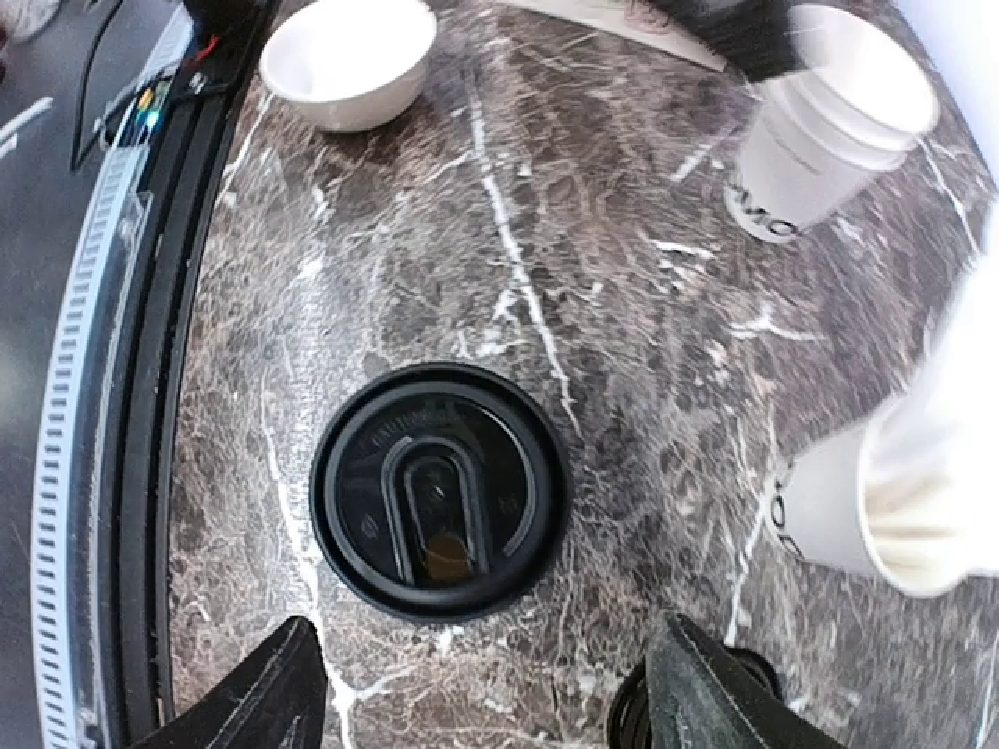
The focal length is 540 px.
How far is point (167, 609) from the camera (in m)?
0.263
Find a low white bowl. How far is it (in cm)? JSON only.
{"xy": [348, 61], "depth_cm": 33.6}
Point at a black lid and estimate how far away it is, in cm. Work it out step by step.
Location: (439, 498)
Edges: (311, 492), (567, 492)
Apparent size = 567 - 311 = 256 px
Actual size ≈ 8.3 cm
Depth = focal length * actual size / apparent size = 540 * 8.3 / 256 = 17.5 cm
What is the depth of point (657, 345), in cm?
30.1
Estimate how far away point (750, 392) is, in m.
0.292
